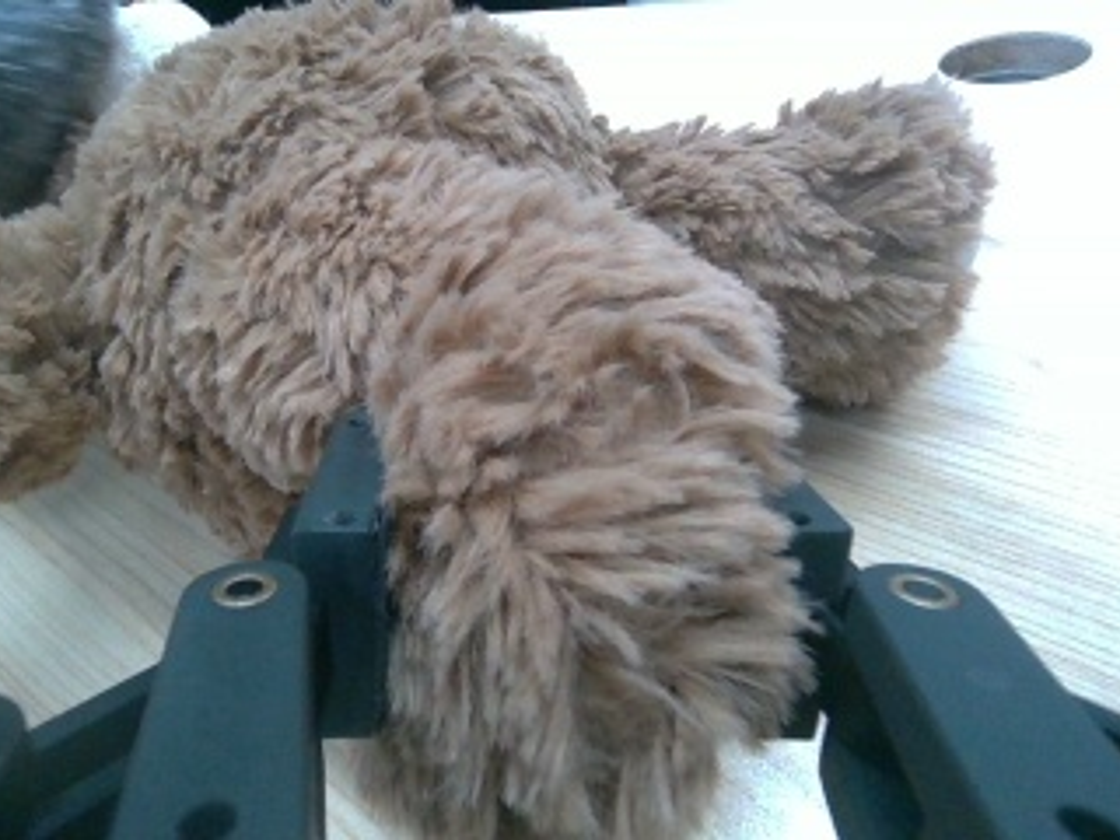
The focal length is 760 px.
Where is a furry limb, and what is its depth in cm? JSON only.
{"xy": [831, 201], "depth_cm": 17.0}
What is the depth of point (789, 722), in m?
0.074
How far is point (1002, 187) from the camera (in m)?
0.247
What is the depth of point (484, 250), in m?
0.086
